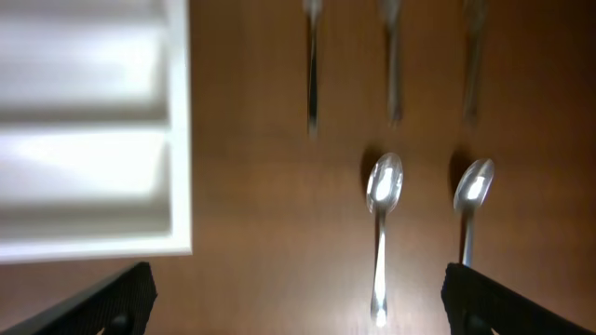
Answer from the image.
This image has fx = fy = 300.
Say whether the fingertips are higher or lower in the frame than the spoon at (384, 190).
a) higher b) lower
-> b
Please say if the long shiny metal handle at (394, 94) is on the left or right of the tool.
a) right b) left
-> a
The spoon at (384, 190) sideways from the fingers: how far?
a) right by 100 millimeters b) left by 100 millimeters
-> a
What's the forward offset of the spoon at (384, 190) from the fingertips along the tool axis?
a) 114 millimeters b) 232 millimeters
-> b
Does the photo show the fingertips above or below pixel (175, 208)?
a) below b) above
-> a
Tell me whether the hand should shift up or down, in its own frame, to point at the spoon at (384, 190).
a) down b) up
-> a
